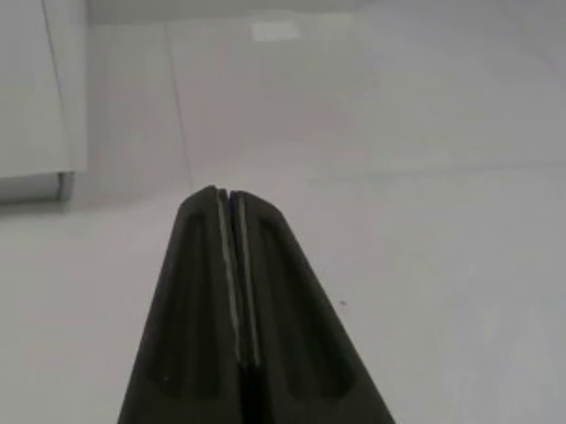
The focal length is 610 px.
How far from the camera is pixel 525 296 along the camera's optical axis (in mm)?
892

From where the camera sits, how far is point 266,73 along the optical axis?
1.15m

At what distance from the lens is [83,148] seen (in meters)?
0.84

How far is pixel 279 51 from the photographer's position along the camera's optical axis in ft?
3.94

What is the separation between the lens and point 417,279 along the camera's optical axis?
89.0 centimetres

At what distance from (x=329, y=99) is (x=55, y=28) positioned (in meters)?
0.56

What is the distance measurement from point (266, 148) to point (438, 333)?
39.4 cm

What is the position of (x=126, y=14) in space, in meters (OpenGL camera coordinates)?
(-0.323, 0.408, -1.245)

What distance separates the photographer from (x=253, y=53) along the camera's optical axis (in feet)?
3.90

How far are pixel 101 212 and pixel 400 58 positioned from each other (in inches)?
25.84

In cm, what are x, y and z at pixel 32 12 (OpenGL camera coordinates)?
(-27.2, 21.9, -64.2)

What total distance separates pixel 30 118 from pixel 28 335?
0.28 meters

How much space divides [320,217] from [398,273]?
14.0 cm

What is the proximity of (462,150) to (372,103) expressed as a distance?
17.1 centimetres

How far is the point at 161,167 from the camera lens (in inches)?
38.03

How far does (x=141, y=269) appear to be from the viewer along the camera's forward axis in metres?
0.83

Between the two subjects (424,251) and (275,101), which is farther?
(275,101)

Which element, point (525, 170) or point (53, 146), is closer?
point (53, 146)

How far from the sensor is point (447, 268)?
35.77 inches

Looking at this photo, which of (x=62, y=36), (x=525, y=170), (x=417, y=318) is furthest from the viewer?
(x=525, y=170)

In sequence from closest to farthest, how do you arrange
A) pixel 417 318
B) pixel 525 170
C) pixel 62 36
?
pixel 62 36
pixel 417 318
pixel 525 170

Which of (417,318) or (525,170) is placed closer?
(417,318)

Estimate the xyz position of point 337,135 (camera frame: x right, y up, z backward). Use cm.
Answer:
(8.8, 12.7, -106.7)
